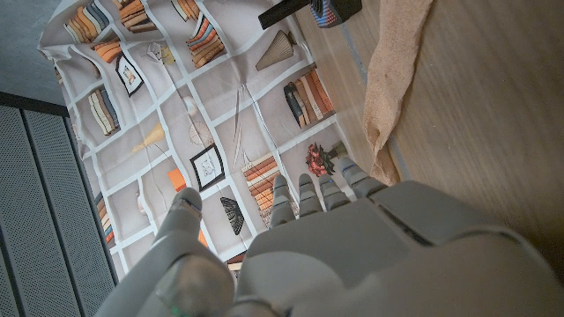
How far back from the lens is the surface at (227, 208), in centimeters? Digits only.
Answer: 59.6
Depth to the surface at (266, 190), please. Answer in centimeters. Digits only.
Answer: 57.8
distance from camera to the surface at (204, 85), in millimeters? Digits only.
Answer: 606
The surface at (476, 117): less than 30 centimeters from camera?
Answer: Yes.
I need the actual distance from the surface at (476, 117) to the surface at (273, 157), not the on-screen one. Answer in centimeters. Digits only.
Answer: 46.3
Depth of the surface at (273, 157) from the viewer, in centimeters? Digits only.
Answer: 57.5
